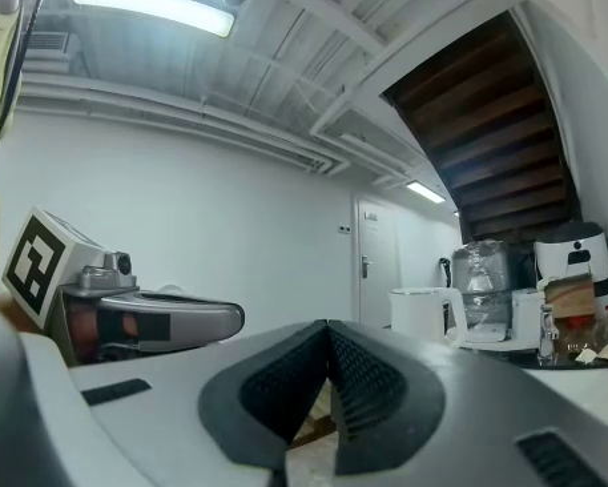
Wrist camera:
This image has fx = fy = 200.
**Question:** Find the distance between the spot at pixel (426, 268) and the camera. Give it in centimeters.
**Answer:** 374.7 cm.

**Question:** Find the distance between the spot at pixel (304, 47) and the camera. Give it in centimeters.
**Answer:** 122.7 cm.

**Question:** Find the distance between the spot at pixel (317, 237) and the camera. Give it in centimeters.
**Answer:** 256.4 cm.

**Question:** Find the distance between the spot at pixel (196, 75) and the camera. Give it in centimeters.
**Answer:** 145.5 cm.

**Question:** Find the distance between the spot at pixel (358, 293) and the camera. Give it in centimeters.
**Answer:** 276.6 cm.

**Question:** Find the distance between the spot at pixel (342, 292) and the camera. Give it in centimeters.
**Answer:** 264.3 cm.

